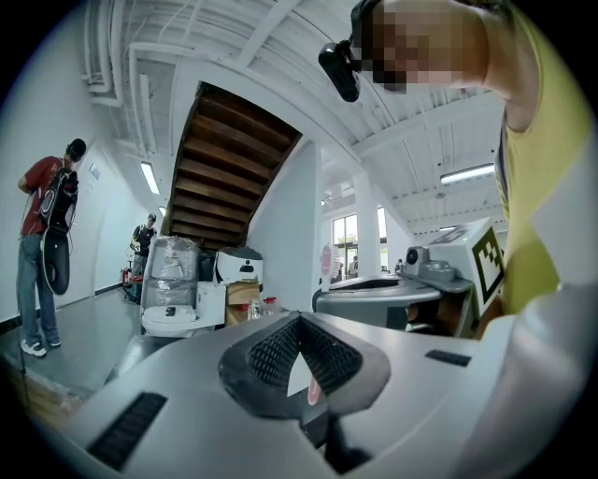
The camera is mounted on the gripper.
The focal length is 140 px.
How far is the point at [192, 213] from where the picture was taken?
198.9 centimeters.

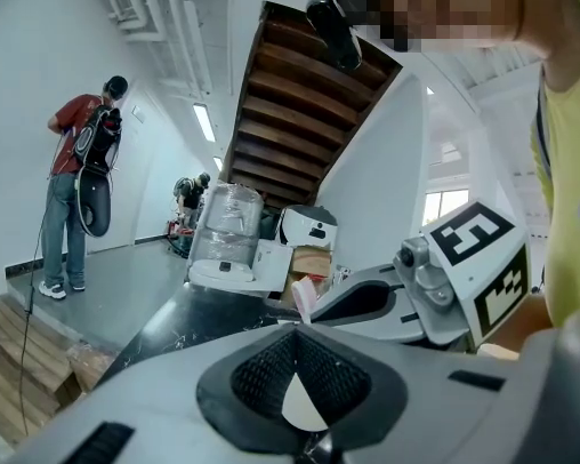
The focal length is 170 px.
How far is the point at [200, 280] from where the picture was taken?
99.0 centimeters.

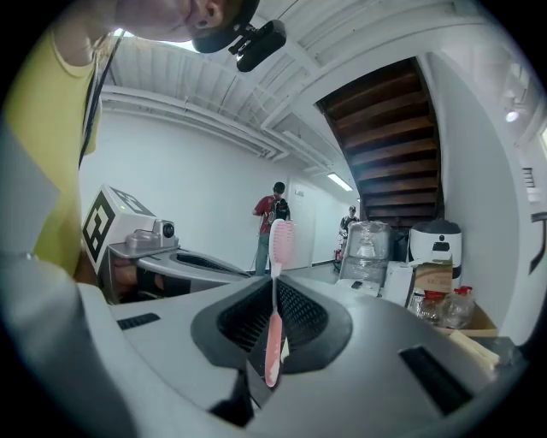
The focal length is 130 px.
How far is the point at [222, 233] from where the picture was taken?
200.7 centimeters.

